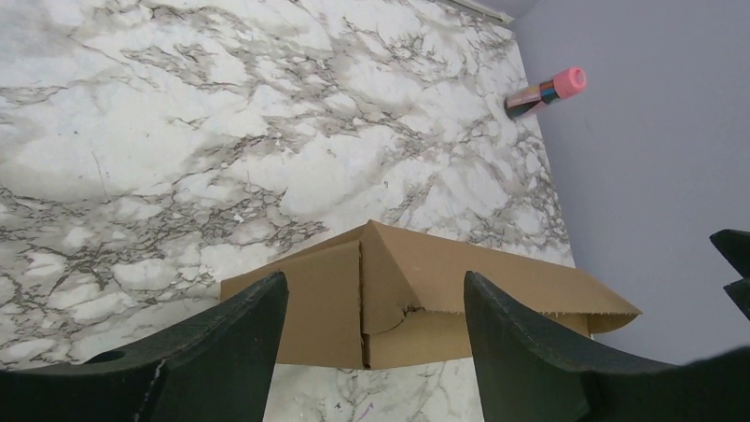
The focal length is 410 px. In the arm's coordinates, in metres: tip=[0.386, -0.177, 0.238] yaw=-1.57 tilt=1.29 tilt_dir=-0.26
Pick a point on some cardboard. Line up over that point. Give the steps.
Cardboard: at (374, 315)
Spot straight below the gripper: (187, 323)
Gap right in the image ≈ 0.027 m
Gap up in the image ≈ -0.008 m
Image right, in the arm's axes = (cos(yaw), sin(yaw)) = (cos(-1.57), sin(-1.57)) = (0.001, -1.000)
Image up, in the arm's axes = (-sin(yaw), cos(yaw)) = (1.000, 0.001)
Move = gap right × image right + gap up × image up = 0.027 × (0.001, -1.000) + (-0.008) × (1.000, 0.001) = (-0.008, -0.027) m
Target = tip + move = (0.386, -0.177) + (-0.008, -0.027) = (0.378, -0.204) m
Length of the move = √((-0.008)² + (-0.027)²) = 0.028 m
Lined up to begin with (within 0.02 m)? 0.028 ≥ 0.02, so no
